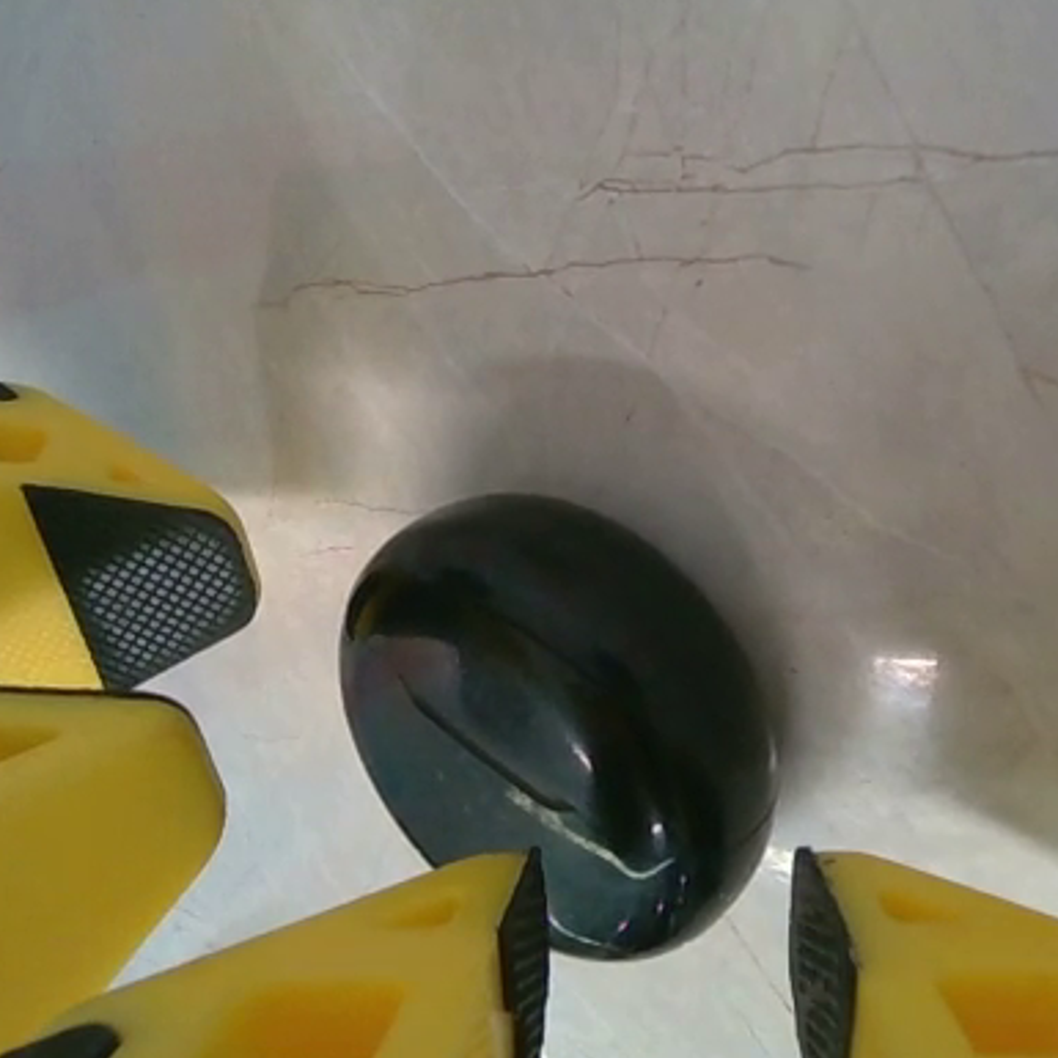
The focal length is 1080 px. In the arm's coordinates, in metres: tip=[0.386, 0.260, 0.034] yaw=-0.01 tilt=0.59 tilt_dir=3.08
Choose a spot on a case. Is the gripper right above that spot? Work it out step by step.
Case: pixel (553, 704)
Where the gripper would land: (680, 891)
Error right in the image: about -0.012 m
Error up in the image: about 0.016 m
Image right, in the arm's axes = (cos(yaw), sin(yaw)) = (cos(-0.01), sin(-0.01)) = (1.000, -0.010)
Image up, in the arm's axes = (-sin(yaw), cos(yaw)) = (0.010, 1.000)
Move = error right * image right + error up * image up = -0.012 * (1.000, -0.010) + 0.016 * (0.010, 1.000) = (-0.012, 0.016) m
New position = tip + move = (0.386, 0.260) + (-0.012, 0.016) = (0.374, 0.276) m
Distance to move = sqrt((-0.012)^2 + 0.016^2) = 0.02000 m
Lined up (within 0.02 m)? 0.02000 >= 0.02, so no
